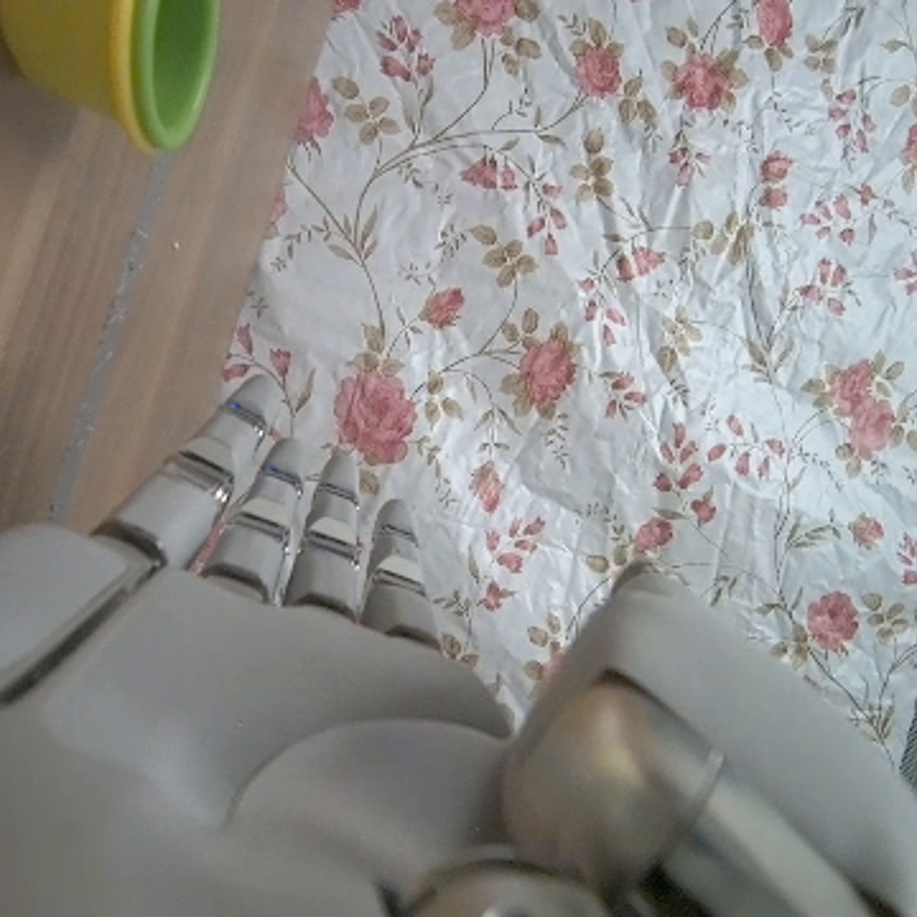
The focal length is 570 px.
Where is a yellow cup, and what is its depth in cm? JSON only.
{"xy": [115, 52], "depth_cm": 13.1}
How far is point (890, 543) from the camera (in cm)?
61.5
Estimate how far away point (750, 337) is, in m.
0.59
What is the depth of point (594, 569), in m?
0.57
